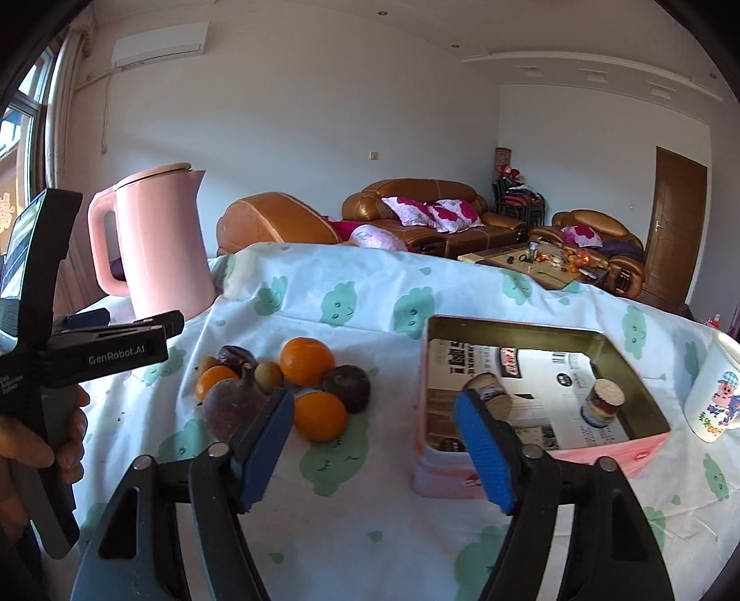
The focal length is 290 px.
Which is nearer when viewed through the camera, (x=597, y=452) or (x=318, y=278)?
(x=597, y=452)

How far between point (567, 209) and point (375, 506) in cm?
451.1

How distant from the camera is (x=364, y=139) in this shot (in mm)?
2441

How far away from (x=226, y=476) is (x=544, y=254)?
2199mm

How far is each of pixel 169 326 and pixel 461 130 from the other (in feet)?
13.693

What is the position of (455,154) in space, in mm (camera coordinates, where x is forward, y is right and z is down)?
(3232, 1105, -2193)

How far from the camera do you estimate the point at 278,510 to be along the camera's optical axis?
0.134 meters

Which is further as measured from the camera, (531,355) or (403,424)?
(531,355)

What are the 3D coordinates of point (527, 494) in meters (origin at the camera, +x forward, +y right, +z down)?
(0.052, 0.038, 0.043)

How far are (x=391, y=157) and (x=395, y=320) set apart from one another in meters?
2.977

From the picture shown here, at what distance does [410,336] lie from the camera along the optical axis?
0.288 metres

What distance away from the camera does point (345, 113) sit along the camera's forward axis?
2.195 meters

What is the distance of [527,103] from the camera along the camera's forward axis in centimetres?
298.9

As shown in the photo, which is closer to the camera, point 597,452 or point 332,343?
point 597,452

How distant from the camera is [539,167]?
130.75 inches

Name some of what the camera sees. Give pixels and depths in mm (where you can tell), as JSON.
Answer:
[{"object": "cloud-print cloth", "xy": [351, 296], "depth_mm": 336}, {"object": "open pink rectangular tin", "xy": [546, 444]}]

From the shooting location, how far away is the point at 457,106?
291.9 centimetres

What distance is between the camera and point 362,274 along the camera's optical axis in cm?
34.4
